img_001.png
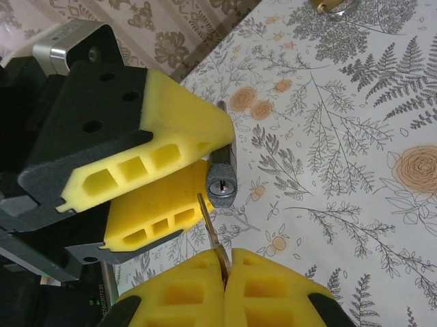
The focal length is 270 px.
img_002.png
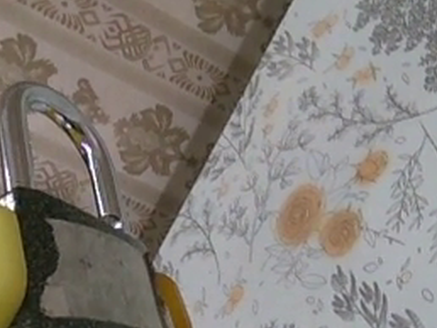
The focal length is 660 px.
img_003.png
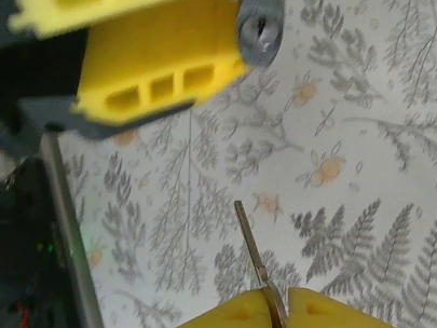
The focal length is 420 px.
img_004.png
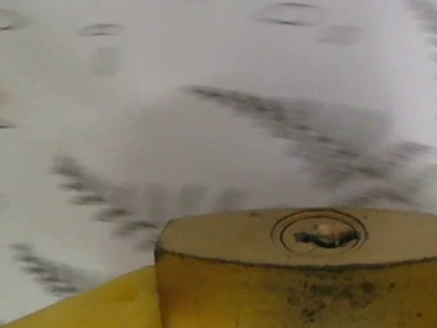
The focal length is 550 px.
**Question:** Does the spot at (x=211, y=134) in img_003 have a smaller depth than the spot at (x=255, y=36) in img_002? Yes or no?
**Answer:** Yes.

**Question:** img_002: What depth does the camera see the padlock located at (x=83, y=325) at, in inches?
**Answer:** 3.2

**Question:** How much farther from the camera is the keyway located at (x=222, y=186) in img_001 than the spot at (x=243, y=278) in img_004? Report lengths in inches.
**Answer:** 1.3

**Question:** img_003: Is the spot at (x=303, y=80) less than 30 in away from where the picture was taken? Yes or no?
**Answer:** Yes.

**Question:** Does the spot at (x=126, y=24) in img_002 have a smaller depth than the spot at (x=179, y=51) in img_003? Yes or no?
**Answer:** No.

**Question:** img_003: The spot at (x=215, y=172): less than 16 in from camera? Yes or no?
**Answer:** Yes.

